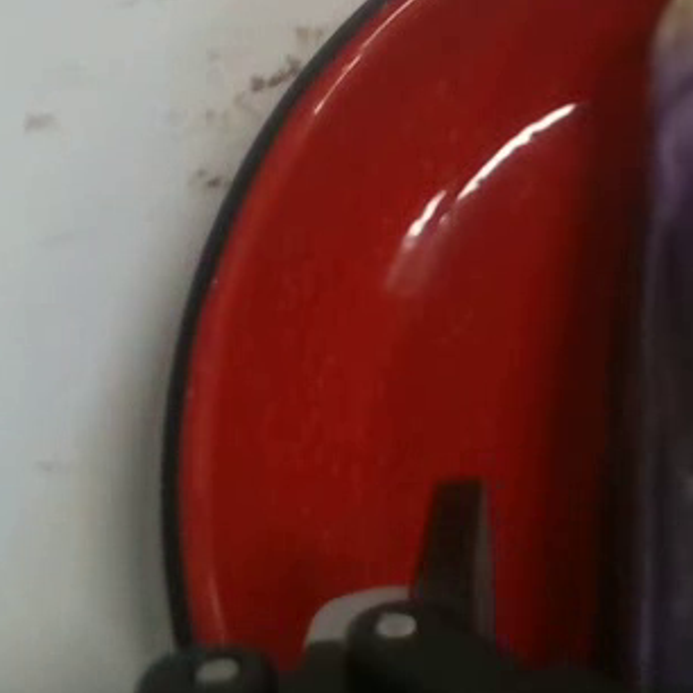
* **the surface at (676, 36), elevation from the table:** 35 mm
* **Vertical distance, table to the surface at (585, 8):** 16 mm
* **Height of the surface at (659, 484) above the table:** 39 mm
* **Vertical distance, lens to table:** 262 mm
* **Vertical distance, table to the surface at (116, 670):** 0 mm
